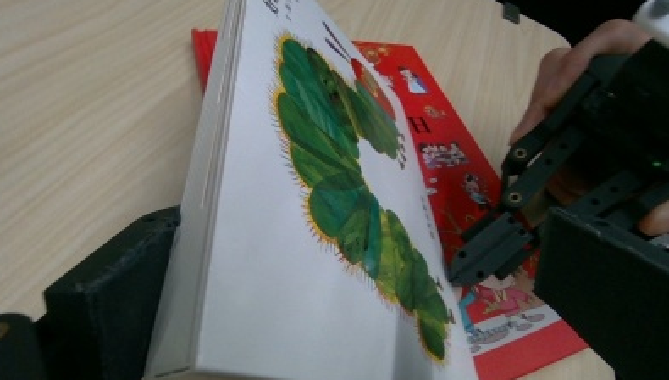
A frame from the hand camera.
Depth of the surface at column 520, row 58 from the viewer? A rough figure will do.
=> 0.39 meters
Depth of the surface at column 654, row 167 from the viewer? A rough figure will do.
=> 0.15 meters
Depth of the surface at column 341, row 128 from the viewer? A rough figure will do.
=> 0.14 meters
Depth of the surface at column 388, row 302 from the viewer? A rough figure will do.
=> 0.11 meters
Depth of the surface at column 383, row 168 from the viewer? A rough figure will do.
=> 0.17 meters
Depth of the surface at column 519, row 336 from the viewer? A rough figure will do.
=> 0.18 meters
